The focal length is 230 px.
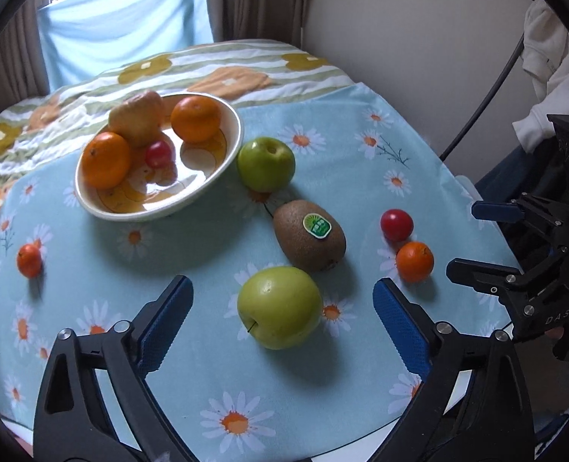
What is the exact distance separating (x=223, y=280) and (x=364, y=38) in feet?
3.548

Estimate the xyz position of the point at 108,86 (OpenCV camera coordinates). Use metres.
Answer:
(-0.735, -0.577, 0.611)

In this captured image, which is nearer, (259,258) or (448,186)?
(259,258)

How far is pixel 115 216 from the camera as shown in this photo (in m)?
0.151

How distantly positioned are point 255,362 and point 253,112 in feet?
0.966

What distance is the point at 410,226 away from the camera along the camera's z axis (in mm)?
192

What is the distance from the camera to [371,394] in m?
0.139

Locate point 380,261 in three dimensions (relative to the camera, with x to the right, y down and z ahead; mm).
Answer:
(87, 28, 198)

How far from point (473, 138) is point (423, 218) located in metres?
0.589

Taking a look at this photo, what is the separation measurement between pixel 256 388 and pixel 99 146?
0.250 m

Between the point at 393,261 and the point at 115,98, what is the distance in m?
0.975

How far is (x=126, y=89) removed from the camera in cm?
61.4

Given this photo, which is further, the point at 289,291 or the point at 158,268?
the point at 158,268

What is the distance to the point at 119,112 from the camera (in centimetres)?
17.7

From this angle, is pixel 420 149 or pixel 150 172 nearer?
pixel 150 172

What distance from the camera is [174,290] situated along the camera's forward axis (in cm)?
9.3

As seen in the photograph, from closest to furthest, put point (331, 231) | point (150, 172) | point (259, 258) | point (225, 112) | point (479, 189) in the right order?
1. point (331, 231)
2. point (259, 258)
3. point (150, 172)
4. point (225, 112)
5. point (479, 189)

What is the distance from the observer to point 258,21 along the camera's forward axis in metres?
0.933

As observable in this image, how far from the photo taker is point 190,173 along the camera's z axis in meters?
0.216

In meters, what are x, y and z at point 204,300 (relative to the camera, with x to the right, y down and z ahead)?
(-0.061, 0.054, 0.167)

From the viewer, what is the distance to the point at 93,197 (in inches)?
6.91

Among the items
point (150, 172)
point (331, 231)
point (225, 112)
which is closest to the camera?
point (331, 231)

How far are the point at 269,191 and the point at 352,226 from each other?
8.4 cm
